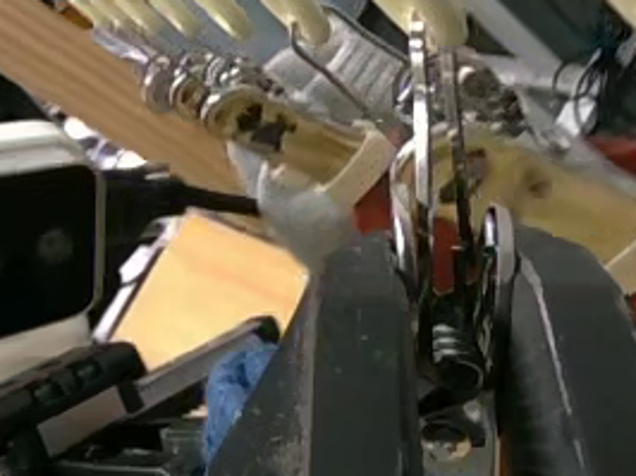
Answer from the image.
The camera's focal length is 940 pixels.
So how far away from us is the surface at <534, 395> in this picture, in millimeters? 76 millimeters
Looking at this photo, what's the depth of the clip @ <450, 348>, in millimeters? 92 millimeters
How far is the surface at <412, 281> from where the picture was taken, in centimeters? 10 centimeters
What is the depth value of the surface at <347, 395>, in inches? 3 inches
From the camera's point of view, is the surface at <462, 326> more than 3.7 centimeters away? yep
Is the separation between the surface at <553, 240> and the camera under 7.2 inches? yep
